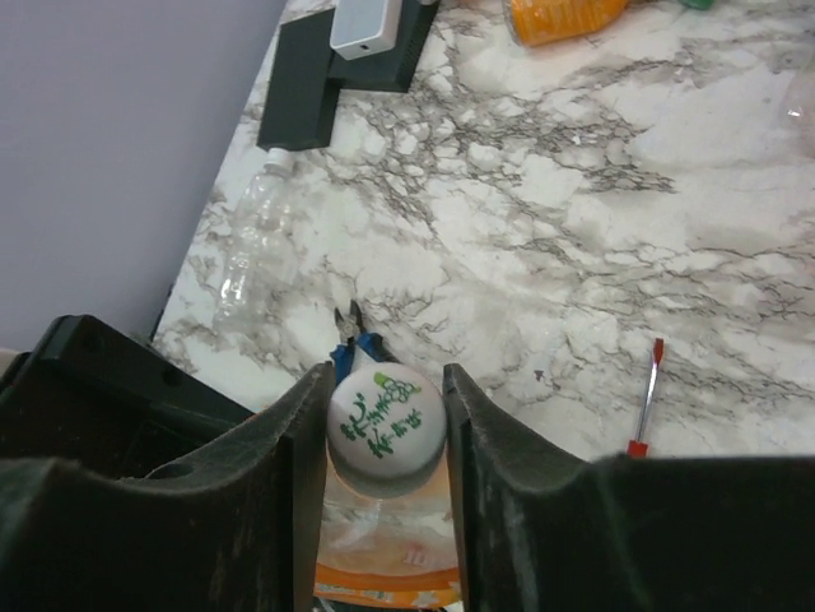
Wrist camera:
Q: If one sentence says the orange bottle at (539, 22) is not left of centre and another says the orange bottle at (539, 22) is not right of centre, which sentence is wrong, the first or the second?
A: the second
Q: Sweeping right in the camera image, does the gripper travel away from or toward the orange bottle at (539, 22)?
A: toward
